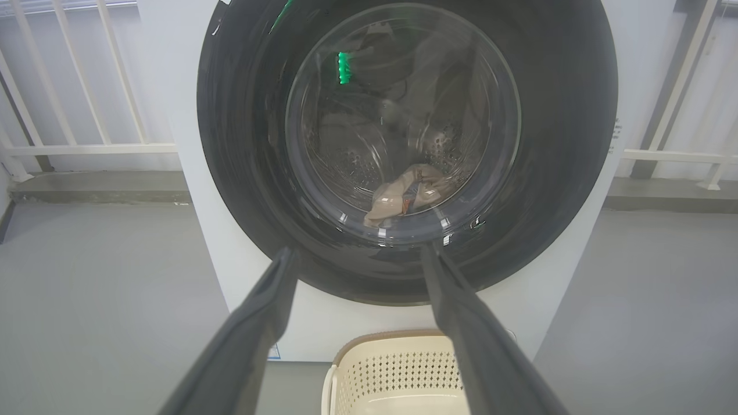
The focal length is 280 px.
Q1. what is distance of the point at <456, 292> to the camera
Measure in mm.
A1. 79 mm

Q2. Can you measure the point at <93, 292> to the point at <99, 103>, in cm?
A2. 79 cm

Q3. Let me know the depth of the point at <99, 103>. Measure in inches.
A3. 44 in

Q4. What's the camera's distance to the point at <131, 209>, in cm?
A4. 123 cm

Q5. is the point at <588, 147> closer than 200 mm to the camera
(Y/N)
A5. N

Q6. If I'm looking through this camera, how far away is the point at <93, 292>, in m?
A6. 0.77 m

